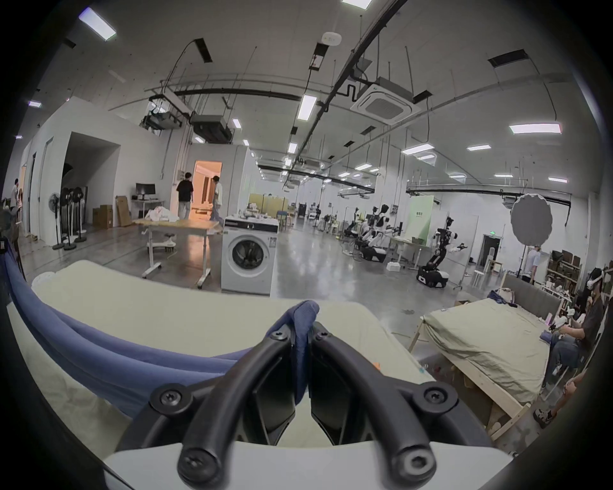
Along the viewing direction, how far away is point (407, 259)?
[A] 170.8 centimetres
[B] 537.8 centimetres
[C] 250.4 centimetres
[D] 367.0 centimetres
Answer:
[B]
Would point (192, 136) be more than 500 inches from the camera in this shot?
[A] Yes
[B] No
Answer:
[B]
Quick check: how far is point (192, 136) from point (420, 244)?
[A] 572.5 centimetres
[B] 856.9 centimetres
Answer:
[B]
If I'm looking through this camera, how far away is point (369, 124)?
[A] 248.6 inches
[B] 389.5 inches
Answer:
[A]
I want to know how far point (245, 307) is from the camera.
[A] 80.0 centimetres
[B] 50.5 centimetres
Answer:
[A]
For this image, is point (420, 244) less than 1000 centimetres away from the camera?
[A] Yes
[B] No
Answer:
[A]
